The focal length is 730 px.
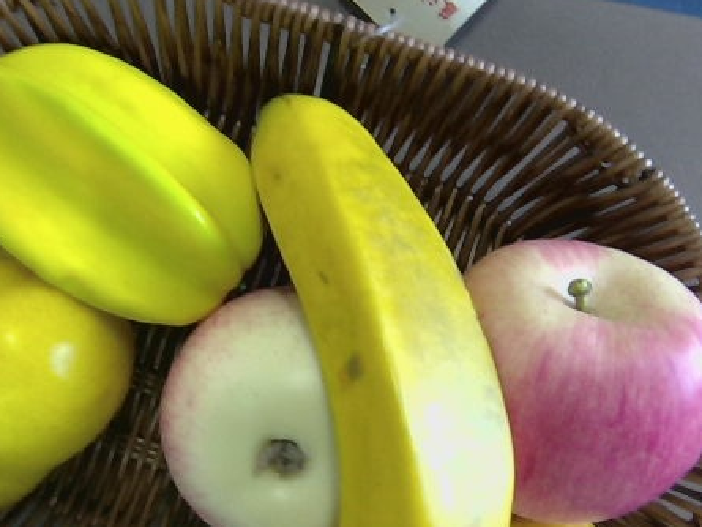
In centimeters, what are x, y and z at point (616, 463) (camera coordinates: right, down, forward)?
(6.7, 5.1, 18.9)

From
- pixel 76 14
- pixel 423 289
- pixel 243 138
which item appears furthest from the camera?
pixel 243 138

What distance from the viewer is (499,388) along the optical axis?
0.186 meters

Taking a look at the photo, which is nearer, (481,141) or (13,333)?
(13,333)

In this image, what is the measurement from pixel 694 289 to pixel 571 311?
0.215 feet

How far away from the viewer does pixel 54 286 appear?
0.679ft

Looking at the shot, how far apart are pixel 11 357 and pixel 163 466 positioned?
8.9 cm

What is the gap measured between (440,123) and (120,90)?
0.104 m

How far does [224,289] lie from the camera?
0.219 m

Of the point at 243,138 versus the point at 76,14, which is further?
the point at 243,138

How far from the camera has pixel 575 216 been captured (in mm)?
254

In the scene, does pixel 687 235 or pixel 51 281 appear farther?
pixel 687 235

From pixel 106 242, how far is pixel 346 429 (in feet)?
0.284

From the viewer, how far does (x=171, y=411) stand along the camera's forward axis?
202 millimetres

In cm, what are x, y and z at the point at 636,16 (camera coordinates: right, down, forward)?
(10.3, -8.9, 27.6)

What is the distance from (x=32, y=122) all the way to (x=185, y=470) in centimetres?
10.6

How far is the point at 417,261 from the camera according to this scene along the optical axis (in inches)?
7.53

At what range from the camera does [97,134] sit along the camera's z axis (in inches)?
7.80

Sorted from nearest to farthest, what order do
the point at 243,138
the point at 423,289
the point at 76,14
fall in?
the point at 423,289 < the point at 76,14 < the point at 243,138

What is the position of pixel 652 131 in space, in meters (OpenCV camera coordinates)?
(0.110, -0.048, 0.277)

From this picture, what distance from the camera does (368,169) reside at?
20.8cm

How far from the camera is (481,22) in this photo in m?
0.273
